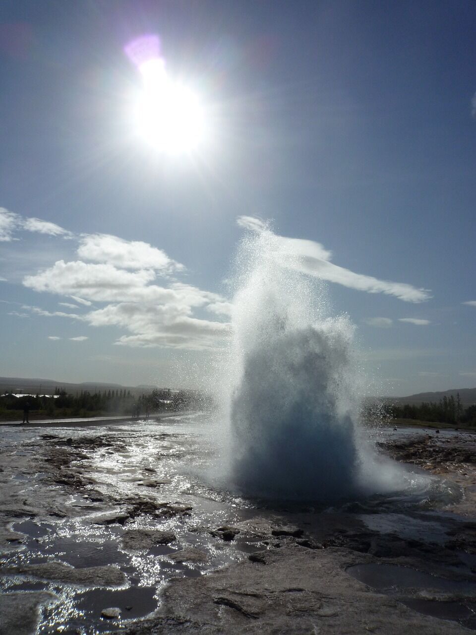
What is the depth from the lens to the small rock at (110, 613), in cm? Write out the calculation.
Edges: (100, 614), (120, 612)
True size parallel to the image plane ~ 20.2 cm
Size in pixels = sqrt((120 - 100)**2 + (614 - 612)**2) = 20 px
Focal length ~ 450 px
Depth = focal length * true size / size in pixels = 450 * 20.2 / 20 = 454.5 cm
